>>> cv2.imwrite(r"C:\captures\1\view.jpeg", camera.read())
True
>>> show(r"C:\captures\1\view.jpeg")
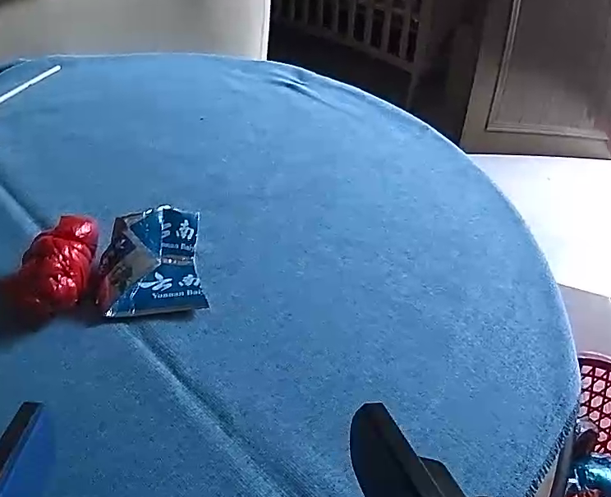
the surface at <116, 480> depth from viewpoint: 23.4 cm
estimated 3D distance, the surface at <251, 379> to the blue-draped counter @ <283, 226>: 15.4 cm
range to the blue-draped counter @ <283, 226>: 41.5 cm
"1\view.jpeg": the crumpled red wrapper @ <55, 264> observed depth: 29.7 cm
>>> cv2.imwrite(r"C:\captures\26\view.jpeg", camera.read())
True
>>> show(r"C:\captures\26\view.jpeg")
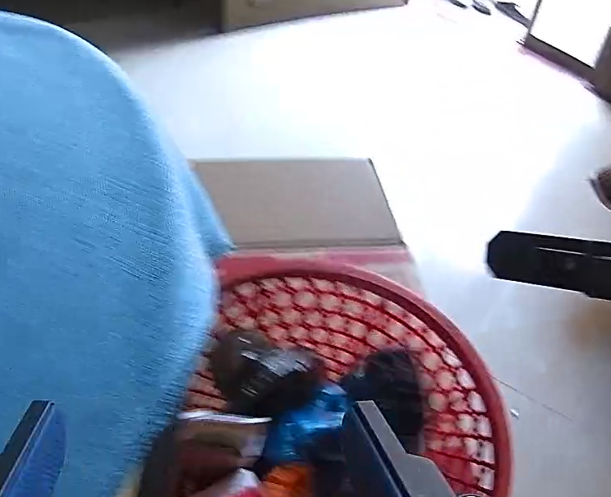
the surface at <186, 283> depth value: 25.1 cm
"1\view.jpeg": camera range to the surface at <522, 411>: 29.8 cm
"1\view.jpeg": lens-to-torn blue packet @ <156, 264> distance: 33.6 cm
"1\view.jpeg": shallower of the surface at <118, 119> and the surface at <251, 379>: the surface at <251, 379>
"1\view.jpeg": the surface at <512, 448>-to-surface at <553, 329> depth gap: 8.1 cm
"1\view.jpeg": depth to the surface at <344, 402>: 29.2 cm
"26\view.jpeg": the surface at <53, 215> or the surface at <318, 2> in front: the surface at <53, 215>
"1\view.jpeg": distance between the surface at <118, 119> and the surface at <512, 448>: 51.6 cm
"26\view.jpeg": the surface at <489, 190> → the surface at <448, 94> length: 45.7 cm
